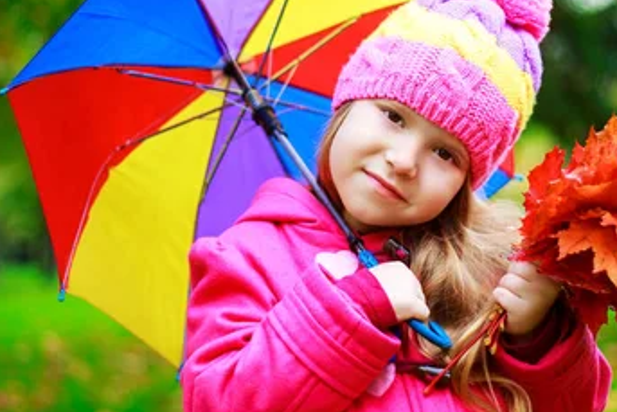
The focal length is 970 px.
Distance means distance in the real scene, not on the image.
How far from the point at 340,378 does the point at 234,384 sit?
0.20 metres

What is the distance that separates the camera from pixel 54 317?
50.5ft

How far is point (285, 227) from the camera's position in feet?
7.11

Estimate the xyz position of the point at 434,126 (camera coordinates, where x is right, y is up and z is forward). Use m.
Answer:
(0.27, 0.17, 2.05)

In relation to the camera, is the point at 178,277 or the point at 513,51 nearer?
the point at 513,51

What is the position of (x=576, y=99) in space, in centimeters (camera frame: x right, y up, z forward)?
(307, 122, 1093)

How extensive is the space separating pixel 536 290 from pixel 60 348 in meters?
10.2

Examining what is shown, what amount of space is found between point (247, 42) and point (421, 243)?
0.82m

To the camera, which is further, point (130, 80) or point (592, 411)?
point (130, 80)

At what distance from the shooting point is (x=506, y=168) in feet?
9.38

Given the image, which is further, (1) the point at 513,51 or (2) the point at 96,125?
(2) the point at 96,125

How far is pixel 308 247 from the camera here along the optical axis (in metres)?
2.13

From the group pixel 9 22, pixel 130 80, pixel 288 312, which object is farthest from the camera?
pixel 9 22

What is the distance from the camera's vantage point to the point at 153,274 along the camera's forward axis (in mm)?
2863

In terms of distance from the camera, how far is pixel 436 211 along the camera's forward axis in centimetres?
211

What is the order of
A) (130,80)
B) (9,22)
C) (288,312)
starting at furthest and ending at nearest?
(9,22) → (130,80) → (288,312)

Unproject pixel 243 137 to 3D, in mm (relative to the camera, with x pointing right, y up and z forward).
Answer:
(-189, 201, 2829)

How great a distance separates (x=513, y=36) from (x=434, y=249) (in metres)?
0.51

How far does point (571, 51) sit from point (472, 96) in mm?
9516

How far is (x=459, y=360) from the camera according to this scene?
1972mm

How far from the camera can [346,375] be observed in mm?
1856

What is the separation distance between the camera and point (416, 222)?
2133mm

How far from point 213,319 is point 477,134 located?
68 cm
